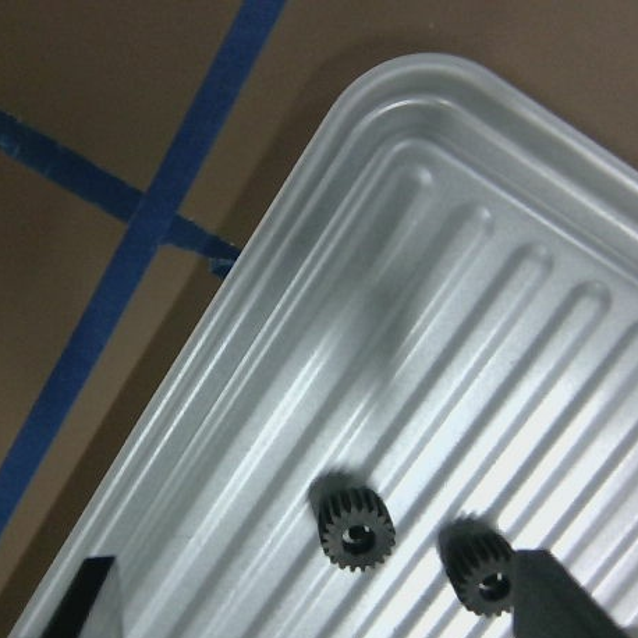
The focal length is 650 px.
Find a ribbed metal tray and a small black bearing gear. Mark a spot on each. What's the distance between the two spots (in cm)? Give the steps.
Ribbed metal tray: at (458, 319), depth ~ 18.2 cm
Small black bearing gear: at (355, 530), depth ~ 18.9 cm
Difference across the image ~ 6.7 cm
Depth difference = 18.9 - 18.2 = 0.7 cm
Straight-line distance = sqrt(difference across the image**2 + depth difference**2) = sqrt(6.7**2 + 0.7**2) = 6.7 cm
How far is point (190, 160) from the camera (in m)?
0.175
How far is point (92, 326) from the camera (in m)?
0.185
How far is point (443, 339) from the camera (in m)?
0.184
